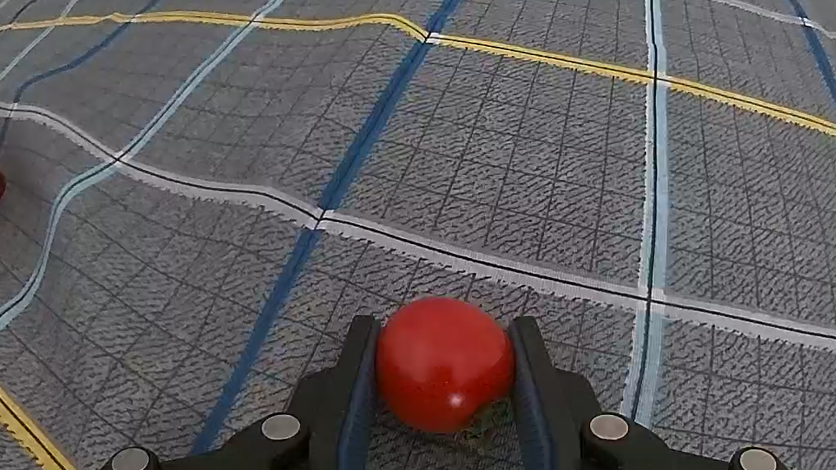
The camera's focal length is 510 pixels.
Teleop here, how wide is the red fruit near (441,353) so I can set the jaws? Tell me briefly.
A gripper closing on the red fruit near (441,353) needs an opening of about 3.0 cm.

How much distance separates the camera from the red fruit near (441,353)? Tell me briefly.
The range from the camera to the red fruit near (441,353) is 10.3 cm.

